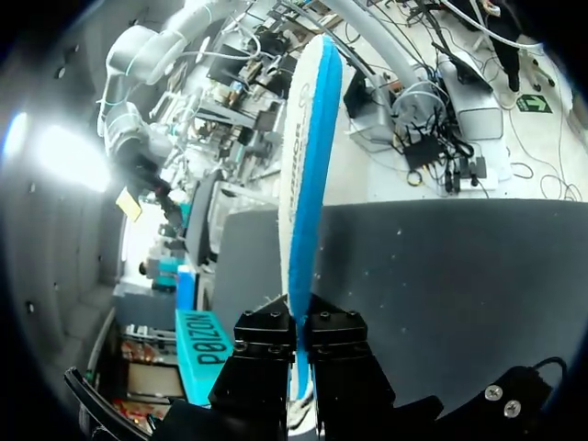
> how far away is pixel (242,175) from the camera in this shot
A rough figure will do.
2.88m
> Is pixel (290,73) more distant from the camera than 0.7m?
Yes
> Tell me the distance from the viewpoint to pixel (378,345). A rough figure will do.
0.18m
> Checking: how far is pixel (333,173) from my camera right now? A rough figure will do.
1.34m
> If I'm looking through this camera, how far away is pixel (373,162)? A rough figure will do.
1.02m
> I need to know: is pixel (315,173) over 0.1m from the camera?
No
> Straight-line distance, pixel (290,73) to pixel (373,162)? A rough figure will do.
1.37m
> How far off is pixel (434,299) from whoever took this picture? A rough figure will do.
0.15m
